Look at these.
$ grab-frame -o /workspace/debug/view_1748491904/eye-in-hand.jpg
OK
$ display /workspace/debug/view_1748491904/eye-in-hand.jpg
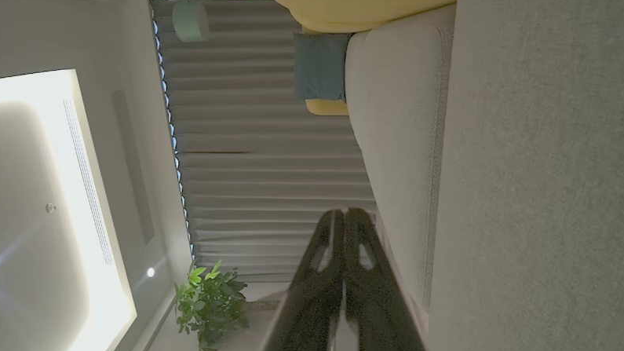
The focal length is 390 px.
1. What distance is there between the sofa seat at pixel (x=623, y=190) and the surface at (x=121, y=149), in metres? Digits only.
3.99
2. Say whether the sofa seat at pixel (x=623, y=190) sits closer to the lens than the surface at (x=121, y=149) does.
Yes
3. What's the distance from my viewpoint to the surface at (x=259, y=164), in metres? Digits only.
4.06
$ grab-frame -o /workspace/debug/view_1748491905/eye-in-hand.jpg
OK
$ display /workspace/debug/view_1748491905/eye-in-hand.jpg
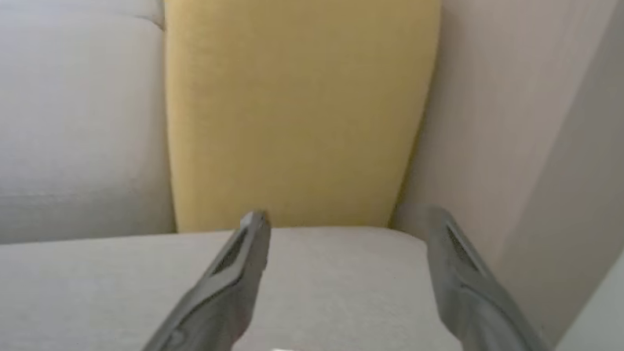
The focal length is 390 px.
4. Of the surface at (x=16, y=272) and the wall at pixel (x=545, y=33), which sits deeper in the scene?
wall at pixel (x=545, y=33)
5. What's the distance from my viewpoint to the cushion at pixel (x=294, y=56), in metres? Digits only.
0.40
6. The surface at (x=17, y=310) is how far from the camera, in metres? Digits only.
0.27
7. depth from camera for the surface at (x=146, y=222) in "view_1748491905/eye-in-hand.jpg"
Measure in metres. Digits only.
0.51
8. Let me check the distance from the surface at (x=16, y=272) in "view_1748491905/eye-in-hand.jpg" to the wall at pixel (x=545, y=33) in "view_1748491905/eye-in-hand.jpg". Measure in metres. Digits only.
0.49
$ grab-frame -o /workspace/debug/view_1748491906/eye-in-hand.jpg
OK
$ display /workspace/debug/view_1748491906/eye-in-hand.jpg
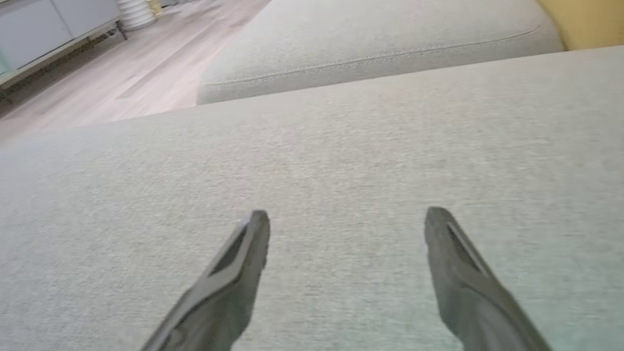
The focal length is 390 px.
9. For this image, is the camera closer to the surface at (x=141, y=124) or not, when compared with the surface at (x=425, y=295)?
No
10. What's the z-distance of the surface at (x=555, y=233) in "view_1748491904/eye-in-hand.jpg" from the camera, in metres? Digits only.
0.19
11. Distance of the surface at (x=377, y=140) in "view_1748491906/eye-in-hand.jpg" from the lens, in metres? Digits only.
0.25
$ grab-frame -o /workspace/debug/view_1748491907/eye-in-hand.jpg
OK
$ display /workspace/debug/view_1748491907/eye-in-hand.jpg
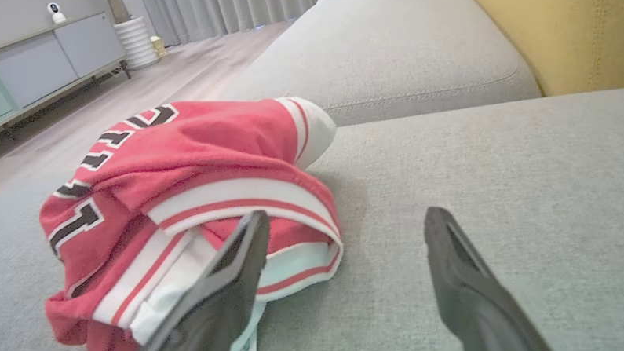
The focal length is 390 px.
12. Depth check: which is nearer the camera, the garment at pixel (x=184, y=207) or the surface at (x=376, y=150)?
garment at pixel (x=184, y=207)
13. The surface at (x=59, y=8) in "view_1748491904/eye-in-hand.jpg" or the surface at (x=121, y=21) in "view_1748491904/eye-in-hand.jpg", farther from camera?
surface at (x=121, y=21) in "view_1748491904/eye-in-hand.jpg"
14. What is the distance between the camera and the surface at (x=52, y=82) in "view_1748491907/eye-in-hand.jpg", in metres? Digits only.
2.47
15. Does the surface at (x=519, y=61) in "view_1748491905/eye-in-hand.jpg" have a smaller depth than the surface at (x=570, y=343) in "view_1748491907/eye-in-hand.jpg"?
No
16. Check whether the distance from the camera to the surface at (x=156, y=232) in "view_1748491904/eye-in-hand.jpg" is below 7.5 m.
Yes
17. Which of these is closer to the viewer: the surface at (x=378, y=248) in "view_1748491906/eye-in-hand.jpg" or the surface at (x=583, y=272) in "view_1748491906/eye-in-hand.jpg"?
surface at (x=583, y=272) in "view_1748491906/eye-in-hand.jpg"
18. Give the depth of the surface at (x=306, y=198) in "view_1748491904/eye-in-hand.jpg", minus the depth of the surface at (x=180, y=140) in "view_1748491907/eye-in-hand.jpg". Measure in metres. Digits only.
3.96
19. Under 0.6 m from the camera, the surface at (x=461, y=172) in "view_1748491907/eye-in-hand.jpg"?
Yes
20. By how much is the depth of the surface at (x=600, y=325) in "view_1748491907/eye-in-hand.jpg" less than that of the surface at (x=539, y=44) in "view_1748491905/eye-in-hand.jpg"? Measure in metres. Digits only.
0.21
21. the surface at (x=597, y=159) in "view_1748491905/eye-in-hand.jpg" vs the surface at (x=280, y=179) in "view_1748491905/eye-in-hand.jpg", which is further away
surface at (x=280, y=179) in "view_1748491905/eye-in-hand.jpg"
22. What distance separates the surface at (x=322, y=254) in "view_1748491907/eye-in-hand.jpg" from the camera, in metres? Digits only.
0.20
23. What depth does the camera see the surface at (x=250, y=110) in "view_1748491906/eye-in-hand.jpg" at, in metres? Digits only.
0.37
